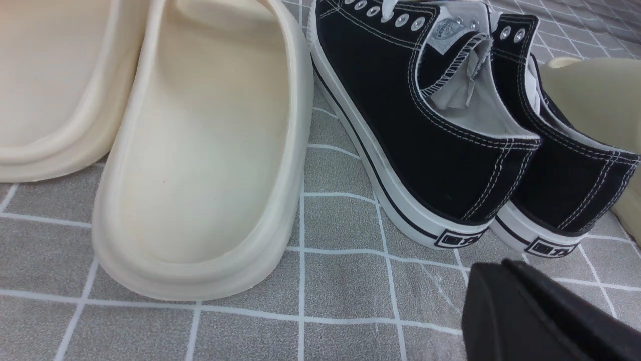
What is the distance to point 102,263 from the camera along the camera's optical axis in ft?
0.62

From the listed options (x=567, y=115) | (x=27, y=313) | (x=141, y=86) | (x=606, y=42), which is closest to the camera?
(x=27, y=313)

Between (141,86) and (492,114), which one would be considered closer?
(141,86)

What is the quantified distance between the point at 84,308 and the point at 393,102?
187 mm

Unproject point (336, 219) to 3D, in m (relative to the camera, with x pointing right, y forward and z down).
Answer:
(0.008, 0.256, 0.019)

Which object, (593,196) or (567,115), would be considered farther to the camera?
(567,115)

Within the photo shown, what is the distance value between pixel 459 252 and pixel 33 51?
0.27 meters

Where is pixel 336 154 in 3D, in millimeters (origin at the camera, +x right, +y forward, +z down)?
(9, 292, -21)

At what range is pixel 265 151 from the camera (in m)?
0.25

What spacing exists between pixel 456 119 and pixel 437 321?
128mm

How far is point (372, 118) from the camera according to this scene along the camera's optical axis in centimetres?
27.8

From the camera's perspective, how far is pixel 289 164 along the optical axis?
9.25 inches

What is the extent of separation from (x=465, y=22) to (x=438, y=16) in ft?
0.09

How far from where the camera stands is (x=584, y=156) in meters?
0.24

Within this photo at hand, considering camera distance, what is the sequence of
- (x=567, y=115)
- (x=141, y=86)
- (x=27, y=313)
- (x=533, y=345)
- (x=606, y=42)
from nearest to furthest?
(x=533, y=345) < (x=27, y=313) < (x=141, y=86) < (x=567, y=115) < (x=606, y=42)

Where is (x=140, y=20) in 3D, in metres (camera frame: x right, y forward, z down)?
(-0.112, 0.280, -0.102)

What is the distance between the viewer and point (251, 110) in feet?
0.90

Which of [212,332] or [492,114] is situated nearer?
[212,332]

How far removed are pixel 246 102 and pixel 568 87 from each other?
276 mm

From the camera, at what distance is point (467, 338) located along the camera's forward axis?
0.11 m

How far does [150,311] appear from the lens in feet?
0.64

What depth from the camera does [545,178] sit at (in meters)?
0.26

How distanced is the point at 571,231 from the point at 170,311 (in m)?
0.23
